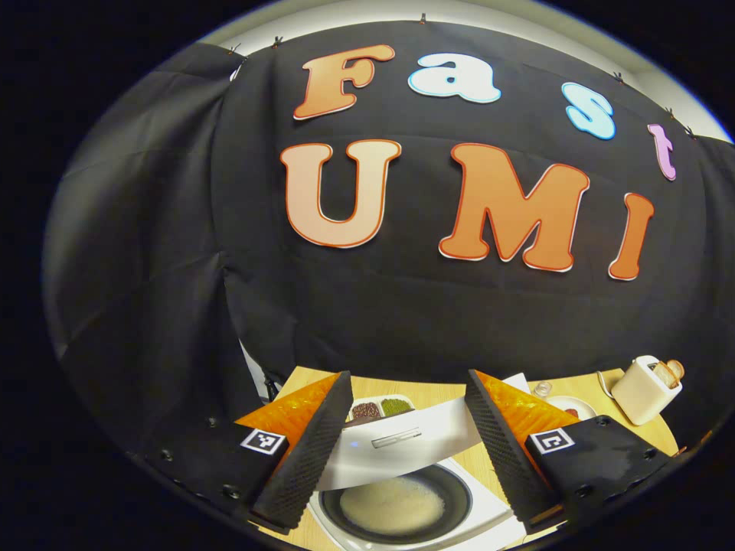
Checking the point at (612, 256) against the point at (206, 311), the one with less depth is the point at (612, 256).
Of the point at (557, 272) and the point at (314, 412), the camera is closer to the point at (314, 412).
Out of the point at (433, 112) and the point at (590, 328), closest to the camera is the point at (433, 112).
Measured from the camera, the point at (524, 120) is 380 mm away.
